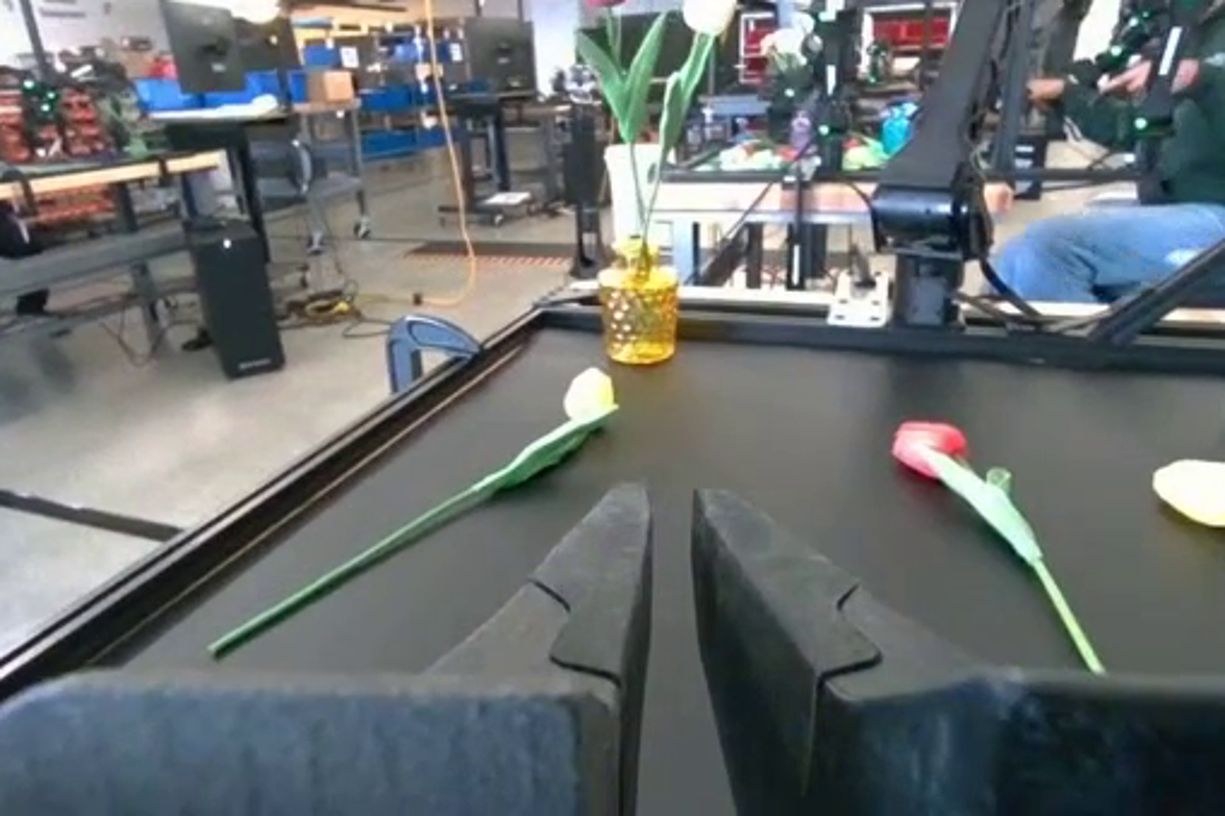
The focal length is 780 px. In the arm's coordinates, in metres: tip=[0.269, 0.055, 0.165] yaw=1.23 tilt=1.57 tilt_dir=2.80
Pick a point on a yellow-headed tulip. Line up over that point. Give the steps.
Yellow-headed tulip: at (1209, 489)
Where the gripper would land: below the picture
Error right in the picture ≈ 0.300 m
Error up in the picture ≈ 0.272 m
Picture right, in the arm's axes = (cos(yaw), sin(yaw)) = (cos(1.23), sin(1.23)) = (0.334, 0.942)
Picture up, in the arm's axes = (-sin(yaw), cos(yaw)) = (-0.942, 0.334)
Move = error right × picture right + error up × picture up = 0.300 × (0.334, 0.942) + 0.272 × (-0.942, 0.334) = (-0.156, 0.373) m
New position = tip + move = (0.269, 0.055) + (-0.156, 0.373) = (0.113, 0.428) m
Distance to move = √((-0.156)² + 0.373²) = 0.404 m
Lined up to begin with (within 0.02 m)? 0.404 ≥ 0.02, so no
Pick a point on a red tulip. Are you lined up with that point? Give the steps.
Red tulip: at (920, 434)
Where the gripper would land: below the picture
Error right in the picture ≈ 0.171 m
Error up in the picture ≈ 0.341 m
Picture right, in the arm's axes = (cos(yaw), sin(yaw)) = (cos(1.23), sin(1.23)) = (0.334, 0.942)
Picture up, in the arm's axes = (-sin(yaw), cos(yaw)) = (-0.942, 0.334)
Move = error right × picture right + error up × picture up = 0.171 × (0.334, 0.942) + 0.341 × (-0.942, 0.334) = (-0.264, 0.275) m
New position = tip + move = (0.269, 0.055) + (-0.264, 0.275) = (0.005, 0.330) m
Distance to move = √((-0.264)² + 0.275²) = 0.381 m
Lined up (within 0.02 m)? 0.381 ≥ 0.02, so no
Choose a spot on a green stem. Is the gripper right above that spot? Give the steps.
Green stem: at (1038, 564)
Where the gripper would land: below the picture
Error right in the picture ≈ 0.190 m
Error up in the picture ≈ 0.232 m
Picture right, in the arm's axes = (cos(yaw), sin(yaw)) = (cos(1.23), sin(1.23)) = (0.334, 0.942)
Picture up, in the arm's axes = (-sin(yaw), cos(yaw)) = (-0.942, 0.334)
Move = error right × picture right + error up × picture up = 0.190 × (0.334, 0.942) + 0.232 × (-0.942, 0.334) = (-0.155, 0.256) m
New position = tip + move = (0.269, 0.055) + (-0.155, 0.256) = (0.114, 0.311) m
Distance to move = √((-0.155)² + 0.256²) = 0.299 m
Lined up (within 0.02 m)? 0.299 ≥ 0.02, so no
